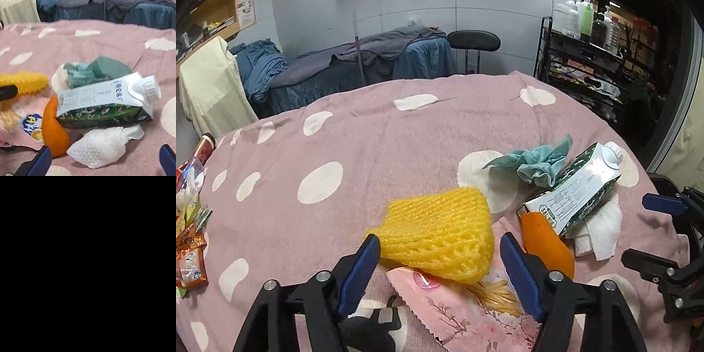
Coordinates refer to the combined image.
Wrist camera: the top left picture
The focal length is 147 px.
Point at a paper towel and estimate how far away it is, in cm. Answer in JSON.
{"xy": [100, 147], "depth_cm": 14.8}
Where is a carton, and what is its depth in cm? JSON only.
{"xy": [102, 104], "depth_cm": 15.8}
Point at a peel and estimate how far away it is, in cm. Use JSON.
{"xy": [55, 127], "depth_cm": 17.3}
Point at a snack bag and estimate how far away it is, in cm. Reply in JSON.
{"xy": [12, 125], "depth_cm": 17.3}
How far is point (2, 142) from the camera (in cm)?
15.0
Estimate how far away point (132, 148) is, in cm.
15.6
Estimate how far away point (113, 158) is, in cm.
14.7
